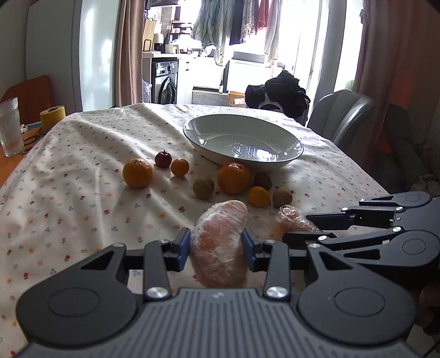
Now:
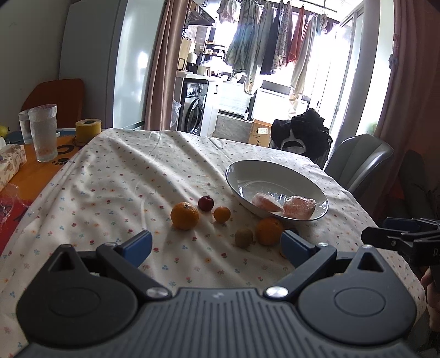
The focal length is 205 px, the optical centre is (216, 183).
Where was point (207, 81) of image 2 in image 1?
[176, 59]
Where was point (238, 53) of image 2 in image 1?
[205, 27]
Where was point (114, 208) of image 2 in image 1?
[70, 179]
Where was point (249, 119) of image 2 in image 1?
[224, 91]
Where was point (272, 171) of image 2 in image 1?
[238, 123]
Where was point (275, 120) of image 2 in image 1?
[249, 86]
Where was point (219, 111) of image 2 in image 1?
[193, 88]
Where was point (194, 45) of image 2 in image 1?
[161, 26]
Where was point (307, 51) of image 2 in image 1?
[277, 17]
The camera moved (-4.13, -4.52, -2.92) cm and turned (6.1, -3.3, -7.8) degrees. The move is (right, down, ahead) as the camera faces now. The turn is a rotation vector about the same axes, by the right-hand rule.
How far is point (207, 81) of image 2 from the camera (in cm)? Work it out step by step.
In image 1: (176, 59)
Lens distortion: too large to triangulate
Depth ≈ 206.6 cm
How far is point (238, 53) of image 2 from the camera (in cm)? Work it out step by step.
In image 1: (205, 27)
Lens distortion: too large to triangulate
Depth ≈ 190.2 cm
